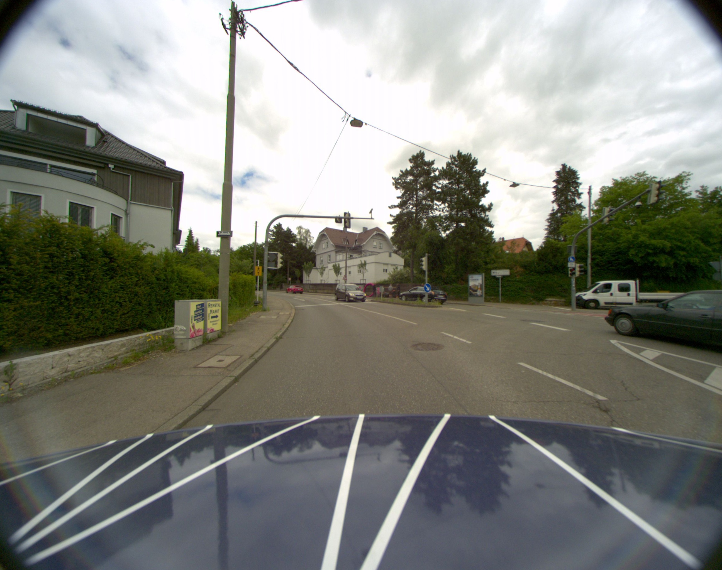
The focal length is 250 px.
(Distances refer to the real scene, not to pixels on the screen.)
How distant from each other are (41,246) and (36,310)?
3.44ft

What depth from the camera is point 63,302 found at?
14.2 ft

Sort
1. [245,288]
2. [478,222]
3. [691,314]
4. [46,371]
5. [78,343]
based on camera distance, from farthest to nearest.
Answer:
[478,222]
[245,288]
[691,314]
[78,343]
[46,371]

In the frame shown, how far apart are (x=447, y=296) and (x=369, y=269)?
25.2 m

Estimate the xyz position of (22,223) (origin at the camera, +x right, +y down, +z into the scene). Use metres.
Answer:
(-5.08, -0.97, 3.79)

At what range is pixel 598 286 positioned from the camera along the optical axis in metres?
18.6

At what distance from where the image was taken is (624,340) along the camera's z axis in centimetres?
726

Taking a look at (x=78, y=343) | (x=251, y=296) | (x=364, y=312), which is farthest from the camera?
(x=251, y=296)

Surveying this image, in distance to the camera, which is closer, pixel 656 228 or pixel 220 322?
pixel 220 322

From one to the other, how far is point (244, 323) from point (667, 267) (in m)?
27.9

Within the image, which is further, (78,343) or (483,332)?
(483,332)

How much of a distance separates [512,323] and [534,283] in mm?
15735

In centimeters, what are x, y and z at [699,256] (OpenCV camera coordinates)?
(2379, -224, 1788)

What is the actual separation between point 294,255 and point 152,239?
42118 mm

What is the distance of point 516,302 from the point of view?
77.7 feet

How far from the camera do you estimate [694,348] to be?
6.15m

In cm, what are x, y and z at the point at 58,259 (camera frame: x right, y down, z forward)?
(-517, -47, 431)

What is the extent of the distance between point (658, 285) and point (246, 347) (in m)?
30.0

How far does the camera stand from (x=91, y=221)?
1544 centimetres

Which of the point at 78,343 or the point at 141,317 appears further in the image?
the point at 141,317

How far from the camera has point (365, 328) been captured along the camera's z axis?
961 centimetres

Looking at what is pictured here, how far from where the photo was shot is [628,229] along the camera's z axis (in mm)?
20941

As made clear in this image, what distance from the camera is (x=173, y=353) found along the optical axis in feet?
18.2
